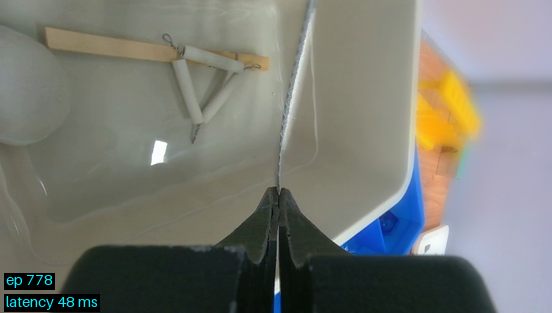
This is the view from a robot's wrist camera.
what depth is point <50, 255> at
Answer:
Depth: 17.6 cm.
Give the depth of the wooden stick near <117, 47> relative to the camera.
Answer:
20.7 cm, roughly.
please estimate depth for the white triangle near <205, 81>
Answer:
Approximately 25.9 cm.
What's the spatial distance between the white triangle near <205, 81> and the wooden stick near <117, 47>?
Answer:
Around 7.4 cm, point to point.
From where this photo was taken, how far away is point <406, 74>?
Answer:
Estimated at 23.2 cm.
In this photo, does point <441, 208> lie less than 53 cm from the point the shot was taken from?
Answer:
No.
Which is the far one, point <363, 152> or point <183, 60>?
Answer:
I'd go with point <363, 152>.
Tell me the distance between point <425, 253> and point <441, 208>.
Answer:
It comes to 13.4 cm.
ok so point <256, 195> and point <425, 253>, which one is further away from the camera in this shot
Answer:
Point <425, 253> is more distant.
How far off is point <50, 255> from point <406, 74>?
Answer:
Roughly 28.8 cm.
